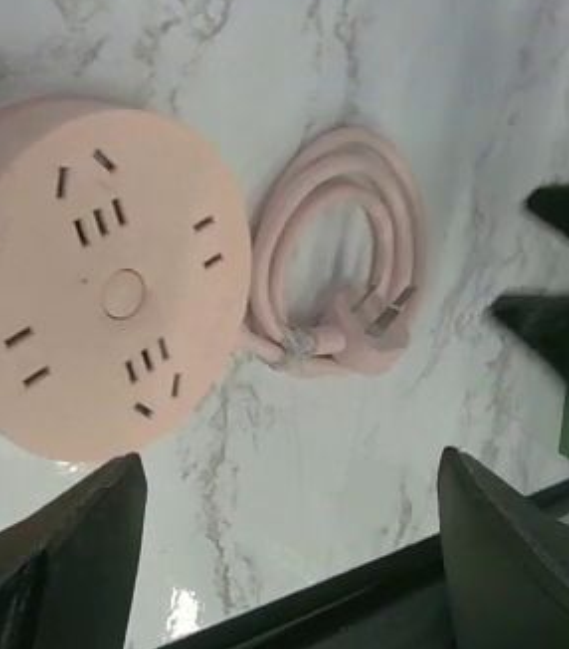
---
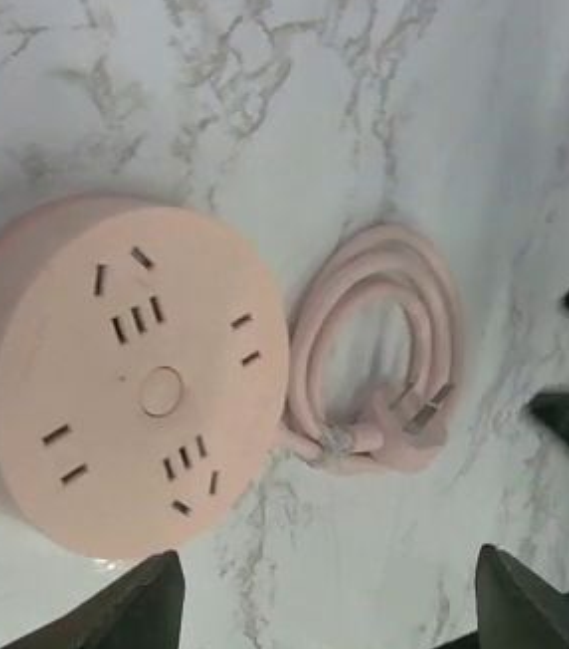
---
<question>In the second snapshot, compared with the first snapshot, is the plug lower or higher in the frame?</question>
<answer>lower</answer>
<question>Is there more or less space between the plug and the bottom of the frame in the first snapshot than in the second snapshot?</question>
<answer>more</answer>
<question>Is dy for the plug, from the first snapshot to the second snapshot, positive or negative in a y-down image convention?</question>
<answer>positive</answer>
